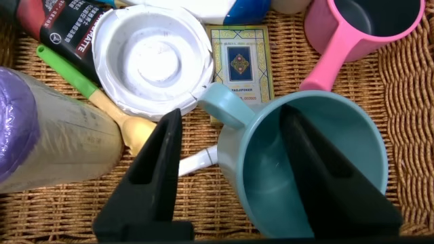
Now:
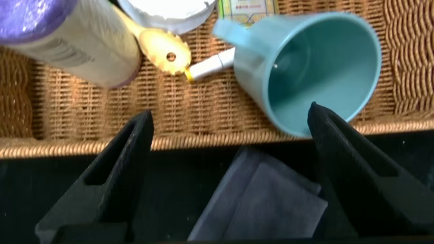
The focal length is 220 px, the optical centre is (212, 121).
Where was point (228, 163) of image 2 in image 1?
out of view
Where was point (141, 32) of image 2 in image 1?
[125, 120]
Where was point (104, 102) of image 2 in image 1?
[79, 193]
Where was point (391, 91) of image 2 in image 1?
[394, 191]
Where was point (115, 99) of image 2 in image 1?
[91, 191]
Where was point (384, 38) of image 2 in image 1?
[385, 132]
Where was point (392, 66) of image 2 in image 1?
[396, 164]
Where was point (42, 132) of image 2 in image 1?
[1, 228]
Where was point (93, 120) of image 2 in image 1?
[63, 214]
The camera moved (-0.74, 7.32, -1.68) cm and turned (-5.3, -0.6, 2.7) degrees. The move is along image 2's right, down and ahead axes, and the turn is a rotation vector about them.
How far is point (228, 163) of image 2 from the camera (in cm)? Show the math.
Match in image 1: out of view, so can't triangulate
Depth by eye ≈ 22.9 cm
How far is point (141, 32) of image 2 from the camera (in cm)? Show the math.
Match in image 1: (125, 120)
Lens distortion: small
Without the rotation = (125, 120) rotated by (5.3, 0.6, -2.7) degrees = (127, 104)
Parallax in y = 104 - 32 = 72 px
Pixels from centre = 104 - 121 = -17 px
Depth = (focal length × move down - pixels from centre × move ahead) / parallax = (220 × 7.32 - (-17) × (-1.68)) / 72 = (1610.4 - 28.56) / 72 = 1581.84 / 72 = 22.0 cm
